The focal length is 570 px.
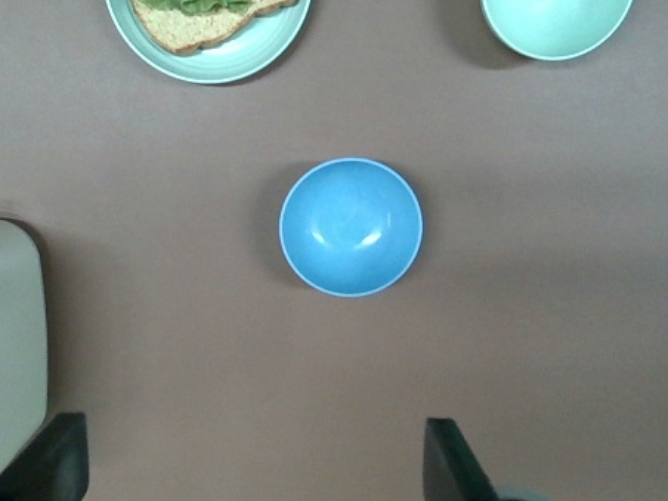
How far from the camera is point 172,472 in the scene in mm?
658

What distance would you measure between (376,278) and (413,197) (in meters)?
0.089

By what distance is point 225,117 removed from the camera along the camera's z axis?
57.3 cm

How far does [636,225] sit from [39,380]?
0.644m

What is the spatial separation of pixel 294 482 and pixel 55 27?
1.827 ft

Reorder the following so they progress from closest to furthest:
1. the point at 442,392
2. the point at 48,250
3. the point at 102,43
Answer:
the point at 102,43 → the point at 48,250 → the point at 442,392

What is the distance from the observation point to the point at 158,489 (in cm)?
66.2

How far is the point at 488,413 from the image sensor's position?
65.7 centimetres

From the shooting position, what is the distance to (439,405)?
653mm

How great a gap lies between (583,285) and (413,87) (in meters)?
0.278

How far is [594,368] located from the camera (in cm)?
65.0

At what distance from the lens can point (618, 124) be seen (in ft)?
1.942

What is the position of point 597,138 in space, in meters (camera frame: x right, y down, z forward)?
(0.266, -0.114, 0.594)

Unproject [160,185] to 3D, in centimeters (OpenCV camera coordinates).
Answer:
(-18.2, -6.8, 58.5)

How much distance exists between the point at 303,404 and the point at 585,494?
1.120 feet

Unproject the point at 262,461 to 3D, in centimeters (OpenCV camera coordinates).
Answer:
(-8.3, 24.2, 65.9)

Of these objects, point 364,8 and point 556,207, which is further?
point 556,207

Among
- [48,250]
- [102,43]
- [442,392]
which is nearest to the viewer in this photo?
[102,43]

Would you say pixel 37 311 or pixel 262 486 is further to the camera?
pixel 262 486

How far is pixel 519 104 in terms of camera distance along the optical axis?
0.584 m

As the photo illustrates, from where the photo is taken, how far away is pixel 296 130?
1.904 ft

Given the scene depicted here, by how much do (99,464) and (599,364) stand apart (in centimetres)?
57.5

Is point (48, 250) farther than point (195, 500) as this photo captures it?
No
